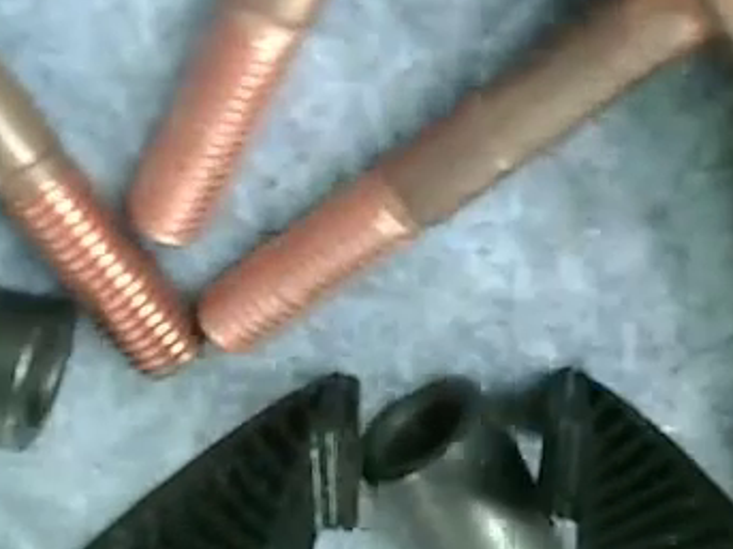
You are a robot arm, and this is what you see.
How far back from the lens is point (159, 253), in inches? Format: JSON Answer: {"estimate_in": 4.6}
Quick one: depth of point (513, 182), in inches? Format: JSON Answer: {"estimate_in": 4.3}
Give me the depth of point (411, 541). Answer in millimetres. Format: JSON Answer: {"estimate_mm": 123}
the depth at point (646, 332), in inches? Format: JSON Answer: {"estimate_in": 4.6}
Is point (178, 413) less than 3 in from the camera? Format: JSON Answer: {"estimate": false}
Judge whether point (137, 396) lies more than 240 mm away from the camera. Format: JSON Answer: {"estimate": false}
